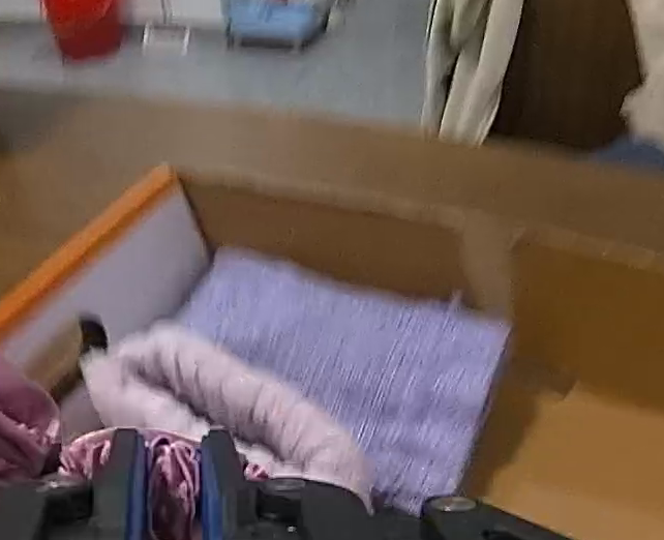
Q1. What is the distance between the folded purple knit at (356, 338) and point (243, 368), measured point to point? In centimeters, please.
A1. roughly 6.1cm

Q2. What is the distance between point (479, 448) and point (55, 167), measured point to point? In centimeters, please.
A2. roughly 34.7cm

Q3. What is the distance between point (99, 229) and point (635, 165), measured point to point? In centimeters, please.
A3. roughly 69.8cm

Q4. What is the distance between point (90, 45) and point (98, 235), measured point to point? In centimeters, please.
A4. roughly 268.4cm

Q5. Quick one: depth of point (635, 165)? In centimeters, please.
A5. Depth: 83.0cm.

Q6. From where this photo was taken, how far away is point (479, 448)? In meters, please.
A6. 0.298m from the camera.

